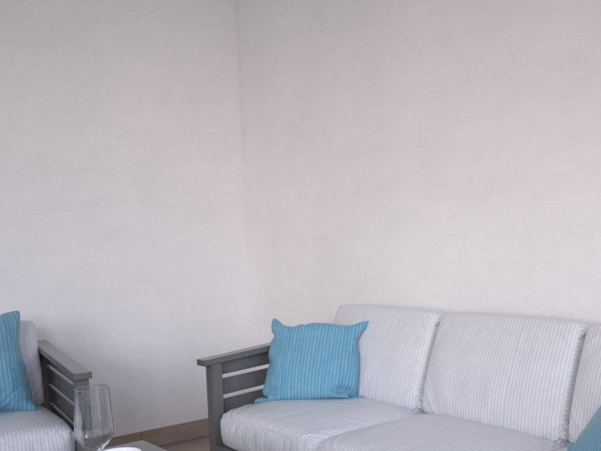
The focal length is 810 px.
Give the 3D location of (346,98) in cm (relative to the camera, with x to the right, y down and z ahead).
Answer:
(22, -60, 384)

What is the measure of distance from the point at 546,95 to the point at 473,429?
1210mm

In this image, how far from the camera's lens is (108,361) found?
4.18m

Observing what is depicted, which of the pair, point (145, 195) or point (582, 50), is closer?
point (582, 50)

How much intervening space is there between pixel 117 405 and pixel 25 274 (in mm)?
825

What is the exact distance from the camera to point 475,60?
3147 millimetres

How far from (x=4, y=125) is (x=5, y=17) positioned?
516 mm

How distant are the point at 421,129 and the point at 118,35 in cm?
179

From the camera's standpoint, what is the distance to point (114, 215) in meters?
4.22

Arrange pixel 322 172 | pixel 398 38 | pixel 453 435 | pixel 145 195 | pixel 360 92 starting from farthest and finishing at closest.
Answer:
1. pixel 145 195
2. pixel 322 172
3. pixel 360 92
4. pixel 398 38
5. pixel 453 435

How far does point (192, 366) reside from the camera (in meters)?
4.44

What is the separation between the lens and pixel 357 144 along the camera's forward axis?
12.4ft

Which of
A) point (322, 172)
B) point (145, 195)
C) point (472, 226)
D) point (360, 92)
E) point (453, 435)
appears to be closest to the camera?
point (453, 435)

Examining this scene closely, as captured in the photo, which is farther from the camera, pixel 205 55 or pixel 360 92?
pixel 205 55

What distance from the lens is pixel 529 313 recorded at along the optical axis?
9.73 feet

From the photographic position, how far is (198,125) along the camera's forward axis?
14.8 ft

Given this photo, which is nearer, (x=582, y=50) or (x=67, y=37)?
(x=582, y=50)

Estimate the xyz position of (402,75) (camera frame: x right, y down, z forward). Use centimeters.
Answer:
(45, -66, 351)

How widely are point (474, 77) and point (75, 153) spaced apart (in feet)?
6.79

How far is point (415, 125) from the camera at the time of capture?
3452 millimetres

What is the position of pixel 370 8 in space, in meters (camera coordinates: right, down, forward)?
(0.32, -0.99, 3.67)

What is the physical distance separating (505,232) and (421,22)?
0.99m

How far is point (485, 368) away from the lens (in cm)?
279
